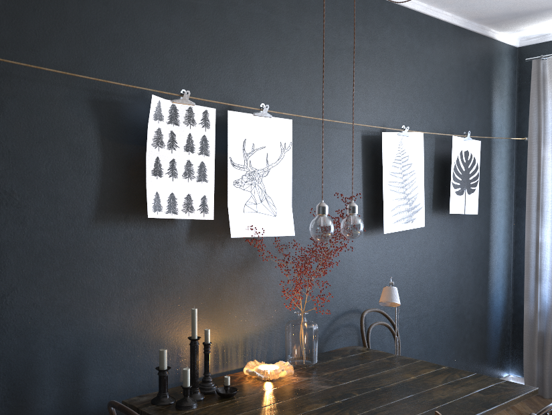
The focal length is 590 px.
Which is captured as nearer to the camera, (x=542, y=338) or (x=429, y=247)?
(x=429, y=247)

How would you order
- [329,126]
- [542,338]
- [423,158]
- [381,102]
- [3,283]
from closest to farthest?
[3,283], [329,126], [381,102], [423,158], [542,338]

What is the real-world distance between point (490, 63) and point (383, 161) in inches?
69.3

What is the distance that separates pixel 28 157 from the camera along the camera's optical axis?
243 cm

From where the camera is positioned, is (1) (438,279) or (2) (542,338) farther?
(2) (542,338)

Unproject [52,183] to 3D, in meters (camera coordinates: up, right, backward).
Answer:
(0.10, -0.95, -2.50)

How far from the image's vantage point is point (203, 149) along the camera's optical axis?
2919mm

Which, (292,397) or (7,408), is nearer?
(7,408)

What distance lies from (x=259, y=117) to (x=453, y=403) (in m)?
1.69

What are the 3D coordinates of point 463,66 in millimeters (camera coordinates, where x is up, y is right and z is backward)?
(1089, 1446, -4707)

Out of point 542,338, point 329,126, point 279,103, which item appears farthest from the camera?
point 542,338

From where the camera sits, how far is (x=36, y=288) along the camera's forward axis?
246 cm

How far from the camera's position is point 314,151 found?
360 cm

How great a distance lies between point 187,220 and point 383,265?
5.37ft

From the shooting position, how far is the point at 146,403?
253 cm

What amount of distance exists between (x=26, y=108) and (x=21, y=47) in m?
0.25

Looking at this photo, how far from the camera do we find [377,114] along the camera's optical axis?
400 centimetres

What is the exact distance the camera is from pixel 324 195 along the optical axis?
366cm

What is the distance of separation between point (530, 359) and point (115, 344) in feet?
12.2

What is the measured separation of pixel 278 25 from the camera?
133 inches

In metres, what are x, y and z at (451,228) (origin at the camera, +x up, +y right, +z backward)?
(-0.17, 1.35, -4.63)

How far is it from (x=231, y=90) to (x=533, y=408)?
3.48 metres

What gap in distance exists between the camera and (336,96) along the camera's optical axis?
146 inches
